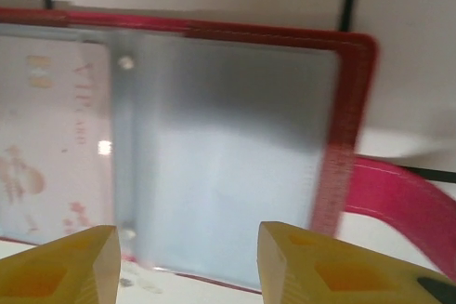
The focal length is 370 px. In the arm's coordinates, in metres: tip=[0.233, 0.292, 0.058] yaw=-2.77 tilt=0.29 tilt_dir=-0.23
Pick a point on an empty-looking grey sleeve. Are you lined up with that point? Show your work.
Empty-looking grey sleeve: pixel (226, 160)
Going straight down, the gripper lands at: (214, 169)
Gap right in the picture ≈ 0.005 m
Gap up in the picture ≈ 0.004 m
Picture right, in the arm's axes = (cos(yaw), sin(yaw)) = (cos(-2.77), sin(-2.77)) = (-0.932, -0.363)
Picture up, in the arm's axes = (-sin(yaw), cos(yaw)) = (0.363, -0.932)
Move = gap right × picture right + gap up × picture up = 0.005 × (-0.932, -0.363) + 0.004 × (0.363, -0.932) = (-0.003, -0.006) m
Goal = tip + move = (0.233, 0.292) + (-0.003, -0.006) = (0.230, 0.286) m
Distance to move = √((-0.003)² + (-0.006)²) = 0.007 m
Lined up (within 0.02 m)? 0.007 < 0.02, so yes
